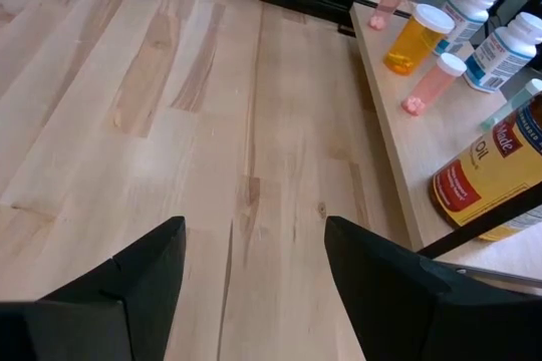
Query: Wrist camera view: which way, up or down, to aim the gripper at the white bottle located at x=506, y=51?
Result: up
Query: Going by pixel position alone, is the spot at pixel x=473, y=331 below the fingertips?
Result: yes
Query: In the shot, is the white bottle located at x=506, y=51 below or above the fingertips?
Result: above
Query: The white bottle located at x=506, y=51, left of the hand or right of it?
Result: right
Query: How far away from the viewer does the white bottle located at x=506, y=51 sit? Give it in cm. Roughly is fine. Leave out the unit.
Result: 37
